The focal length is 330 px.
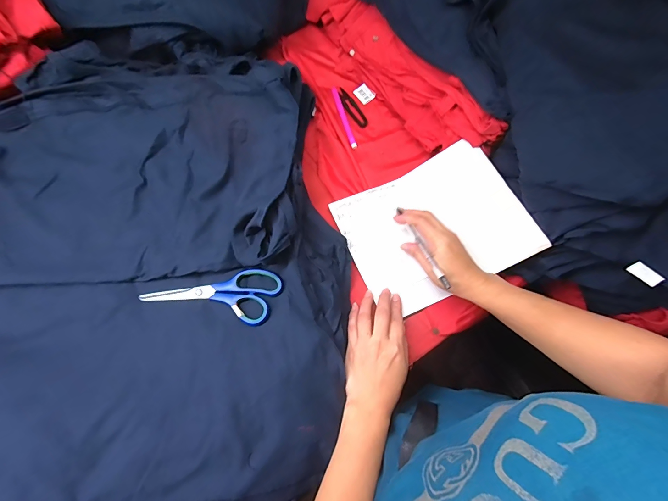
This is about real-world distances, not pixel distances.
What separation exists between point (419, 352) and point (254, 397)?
8.83 inches

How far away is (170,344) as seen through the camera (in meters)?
0.404

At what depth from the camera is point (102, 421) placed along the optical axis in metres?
0.357

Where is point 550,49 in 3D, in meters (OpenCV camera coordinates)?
(0.298, -0.277, 0.450)

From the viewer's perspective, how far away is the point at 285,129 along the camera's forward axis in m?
0.449

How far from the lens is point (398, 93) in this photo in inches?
22.70

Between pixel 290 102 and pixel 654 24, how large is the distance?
497 mm

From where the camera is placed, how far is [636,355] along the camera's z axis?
320 mm

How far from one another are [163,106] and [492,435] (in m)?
0.561

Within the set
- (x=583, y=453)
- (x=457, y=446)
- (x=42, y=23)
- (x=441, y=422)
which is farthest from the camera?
(x=42, y=23)

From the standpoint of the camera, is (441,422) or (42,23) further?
(42,23)

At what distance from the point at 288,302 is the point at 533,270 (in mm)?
349

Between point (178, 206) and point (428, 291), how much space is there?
369mm

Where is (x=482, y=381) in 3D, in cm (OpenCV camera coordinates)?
(48.2, 42.7, 106.4)

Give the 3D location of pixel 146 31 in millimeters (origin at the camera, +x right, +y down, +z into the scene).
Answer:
(-281, -327, 490)

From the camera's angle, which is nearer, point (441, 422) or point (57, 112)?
point (441, 422)

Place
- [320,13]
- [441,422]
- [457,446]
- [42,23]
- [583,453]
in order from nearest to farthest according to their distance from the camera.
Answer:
[583,453]
[457,446]
[441,422]
[42,23]
[320,13]

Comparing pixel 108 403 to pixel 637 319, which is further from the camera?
pixel 637 319

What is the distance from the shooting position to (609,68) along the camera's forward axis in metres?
0.422

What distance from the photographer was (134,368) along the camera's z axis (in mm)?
388

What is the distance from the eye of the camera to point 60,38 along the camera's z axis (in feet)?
1.589

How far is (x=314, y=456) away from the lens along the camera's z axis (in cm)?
38.1

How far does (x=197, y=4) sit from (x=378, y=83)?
0.308m
